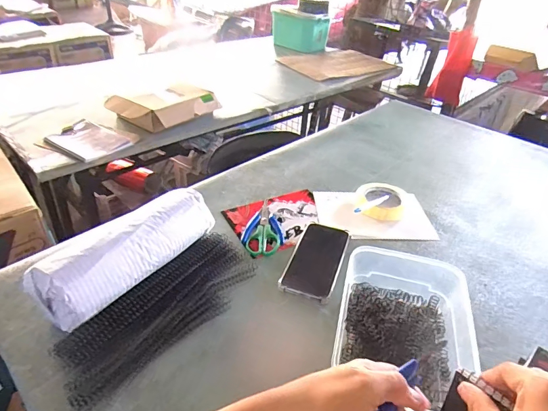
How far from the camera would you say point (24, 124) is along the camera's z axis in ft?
4.182

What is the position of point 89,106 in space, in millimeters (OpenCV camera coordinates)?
(-761, -410, 1626)

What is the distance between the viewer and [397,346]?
1.573ft

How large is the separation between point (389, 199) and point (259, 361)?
1.460ft

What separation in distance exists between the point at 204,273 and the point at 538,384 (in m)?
0.446

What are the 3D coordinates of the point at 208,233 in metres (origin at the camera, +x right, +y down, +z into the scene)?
(-0.111, 0.047, 0.665)

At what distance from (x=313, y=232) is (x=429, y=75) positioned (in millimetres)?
1964

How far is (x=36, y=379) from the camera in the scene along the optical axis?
0.471m

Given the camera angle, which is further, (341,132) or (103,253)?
(341,132)

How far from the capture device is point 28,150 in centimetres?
120.9

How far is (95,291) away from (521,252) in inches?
27.17

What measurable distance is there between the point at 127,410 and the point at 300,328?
0.764 ft

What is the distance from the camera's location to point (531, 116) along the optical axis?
5.023 feet

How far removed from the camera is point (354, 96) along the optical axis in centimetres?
214.1

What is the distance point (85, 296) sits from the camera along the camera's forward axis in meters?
0.489

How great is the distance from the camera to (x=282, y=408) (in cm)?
28.0

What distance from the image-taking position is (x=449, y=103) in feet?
6.985

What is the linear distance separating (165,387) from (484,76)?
6.686ft

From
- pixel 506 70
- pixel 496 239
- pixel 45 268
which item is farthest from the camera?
pixel 506 70

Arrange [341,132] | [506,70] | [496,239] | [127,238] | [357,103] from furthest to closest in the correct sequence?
[357,103]
[506,70]
[341,132]
[496,239]
[127,238]

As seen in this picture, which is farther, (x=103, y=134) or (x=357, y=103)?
(x=357, y=103)

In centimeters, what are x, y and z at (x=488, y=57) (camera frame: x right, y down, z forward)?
(103.0, -70.6, 188.0)

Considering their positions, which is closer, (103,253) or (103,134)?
(103,253)
